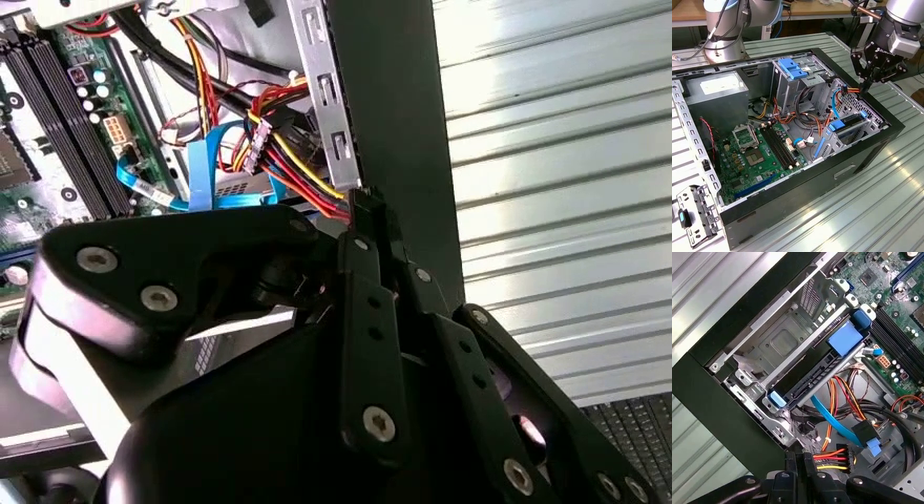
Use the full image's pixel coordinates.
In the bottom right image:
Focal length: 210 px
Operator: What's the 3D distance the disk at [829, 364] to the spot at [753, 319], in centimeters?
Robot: 8.1cm.
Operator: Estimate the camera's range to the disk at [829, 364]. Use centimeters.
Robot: 20.0cm.
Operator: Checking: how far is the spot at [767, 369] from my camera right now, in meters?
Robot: 0.345m.
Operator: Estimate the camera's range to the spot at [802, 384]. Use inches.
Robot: 7.8in.
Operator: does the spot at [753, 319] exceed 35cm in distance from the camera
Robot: No.
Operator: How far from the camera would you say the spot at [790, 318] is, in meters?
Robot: 0.344m.
